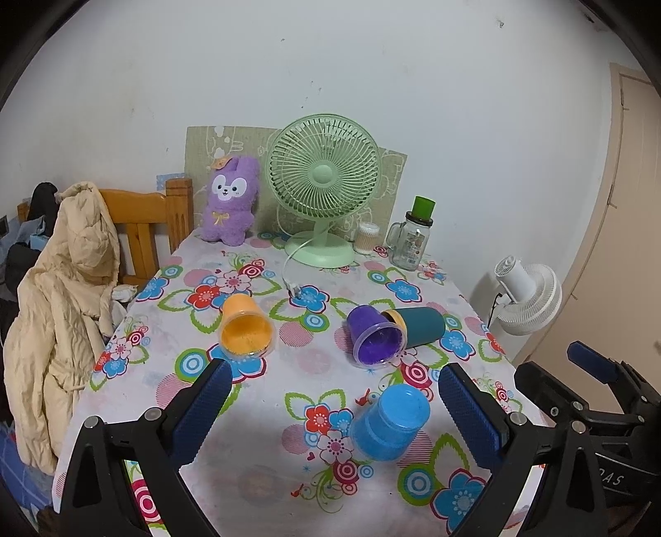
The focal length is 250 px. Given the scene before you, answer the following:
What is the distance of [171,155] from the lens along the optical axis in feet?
1.698

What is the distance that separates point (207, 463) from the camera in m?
0.193

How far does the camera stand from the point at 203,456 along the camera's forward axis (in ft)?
0.649

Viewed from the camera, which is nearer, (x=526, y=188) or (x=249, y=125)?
(x=249, y=125)

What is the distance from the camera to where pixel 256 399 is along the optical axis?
0.276 meters

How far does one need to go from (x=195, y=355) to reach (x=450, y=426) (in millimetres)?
363

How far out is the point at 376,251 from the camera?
71.2cm

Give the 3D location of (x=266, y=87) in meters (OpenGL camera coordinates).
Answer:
(-0.165, 0.496, -0.466)

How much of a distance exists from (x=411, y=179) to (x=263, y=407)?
666 mm

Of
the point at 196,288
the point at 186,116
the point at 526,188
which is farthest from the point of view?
the point at 526,188

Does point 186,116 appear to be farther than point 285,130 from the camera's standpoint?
Yes

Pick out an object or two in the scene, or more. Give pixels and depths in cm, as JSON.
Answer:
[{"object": "green fan", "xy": [324, 193], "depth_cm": 44.8}]

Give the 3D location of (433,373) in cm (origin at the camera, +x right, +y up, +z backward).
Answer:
(15.7, -13.2, -35.9)

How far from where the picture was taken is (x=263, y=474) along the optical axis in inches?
7.89

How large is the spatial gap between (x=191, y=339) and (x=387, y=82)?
0.719m

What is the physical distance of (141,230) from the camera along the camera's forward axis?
1.910 ft

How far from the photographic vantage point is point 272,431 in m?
0.245

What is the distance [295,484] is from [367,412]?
0.109 meters
